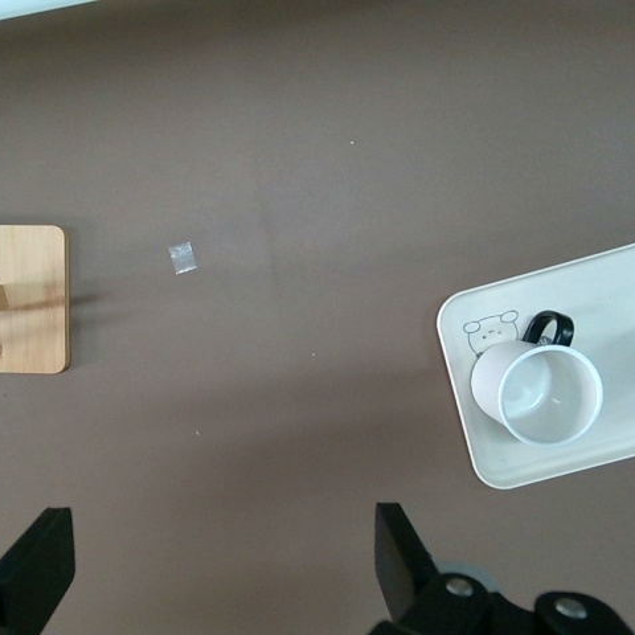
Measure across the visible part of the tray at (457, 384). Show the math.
Physical span ≈ 22.4 cm
Opposite edges: (553, 266), (605, 464)
Span in pixels = √((605 - 553)² + (464 - 266)²) = 205 px
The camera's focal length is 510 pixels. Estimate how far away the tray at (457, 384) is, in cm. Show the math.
Depth = focal length · physical span / span in pixels = 510 · 22.4 / 205 = 55.7 cm
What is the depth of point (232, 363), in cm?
55.7
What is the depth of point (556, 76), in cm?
52.8
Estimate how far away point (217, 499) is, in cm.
56.7
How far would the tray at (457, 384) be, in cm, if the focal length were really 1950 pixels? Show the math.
Depth = focal length · physical span / span in pixels = 1950 · 22.4 / 205 = 213.1 cm
